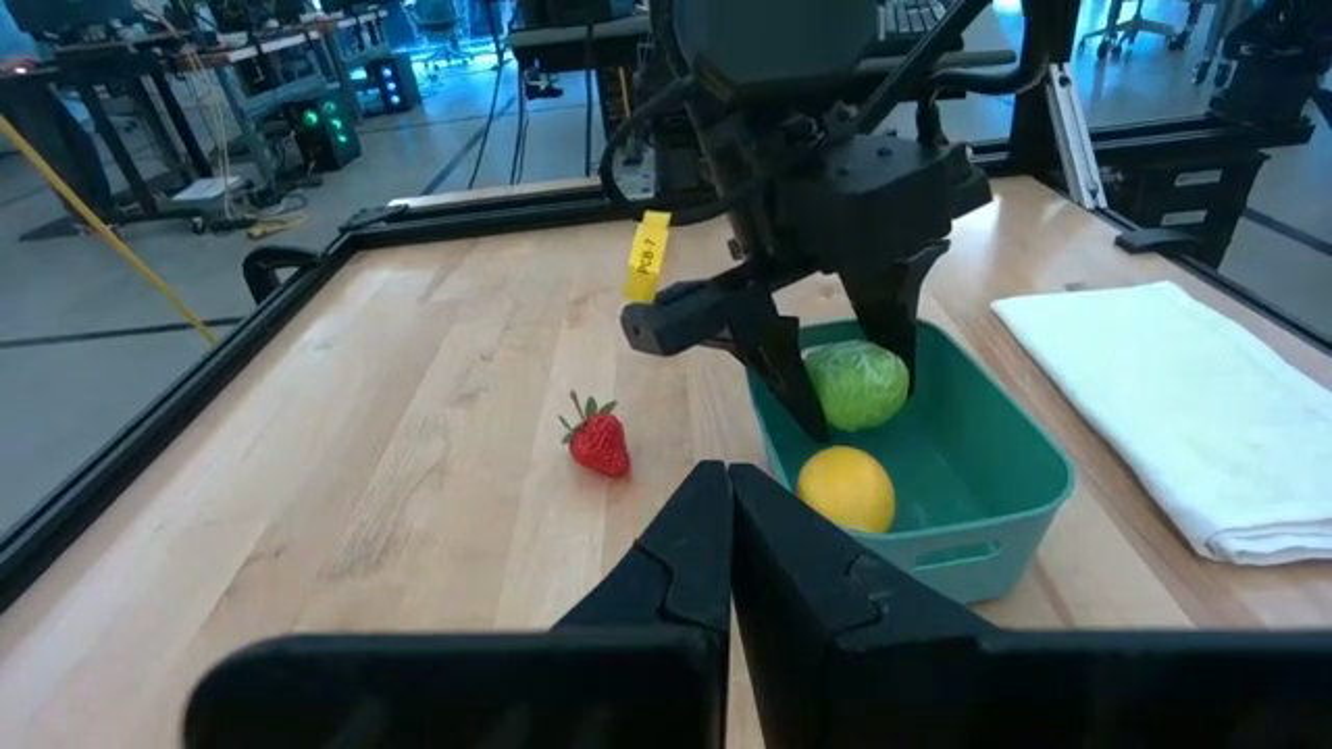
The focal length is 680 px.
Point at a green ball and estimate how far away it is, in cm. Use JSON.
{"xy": [858, 371], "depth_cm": 31.0}
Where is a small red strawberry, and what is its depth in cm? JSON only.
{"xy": [594, 440], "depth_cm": 36.4}
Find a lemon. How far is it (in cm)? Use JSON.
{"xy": [843, 485], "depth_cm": 28.3}
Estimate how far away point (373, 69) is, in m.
4.719
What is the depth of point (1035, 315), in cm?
44.7
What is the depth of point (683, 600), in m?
0.064
